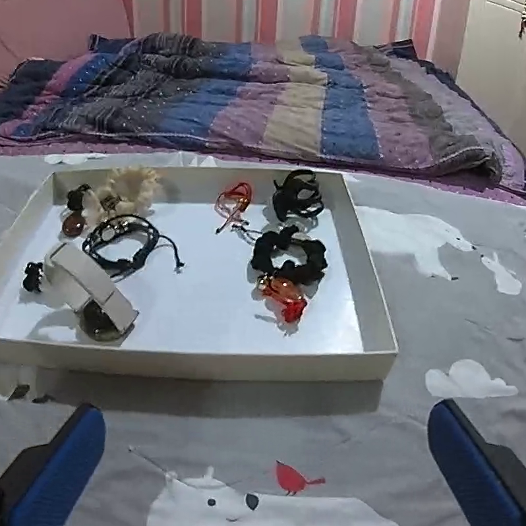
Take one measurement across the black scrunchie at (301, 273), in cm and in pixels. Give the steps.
Actual size ≈ 6.6 cm
Edges: (254, 244), (327, 264)
Apparent size = √((327 − 254)² + (264 − 244)²) = 76 px
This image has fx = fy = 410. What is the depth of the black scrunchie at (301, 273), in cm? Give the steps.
Depth = focal length × actual size ÷ apparent size = 410 × 6.6 ÷ 76 = 35.6 cm
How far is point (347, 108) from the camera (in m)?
1.28
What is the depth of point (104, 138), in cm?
113.3
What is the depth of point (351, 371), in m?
0.27
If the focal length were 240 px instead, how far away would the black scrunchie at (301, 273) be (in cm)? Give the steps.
Depth = focal length × actual size ÷ apparent size = 240 × 6.6 ÷ 76 = 20.8 cm
